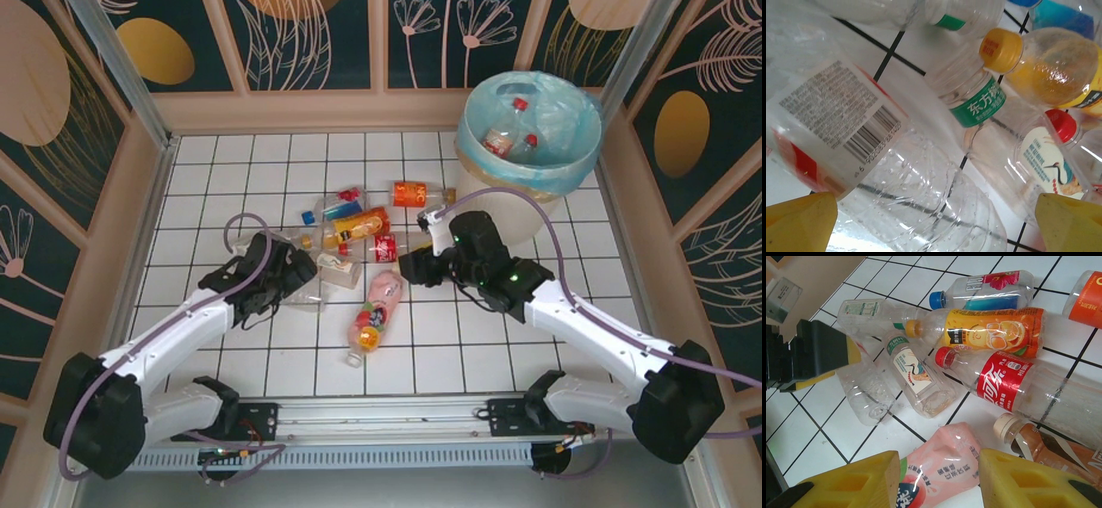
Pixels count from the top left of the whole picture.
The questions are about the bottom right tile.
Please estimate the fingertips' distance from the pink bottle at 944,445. approx 131 millimetres
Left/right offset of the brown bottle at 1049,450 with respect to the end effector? Approximately 107 millimetres to the right.
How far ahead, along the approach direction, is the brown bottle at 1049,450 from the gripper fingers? 79 millimetres ahead.
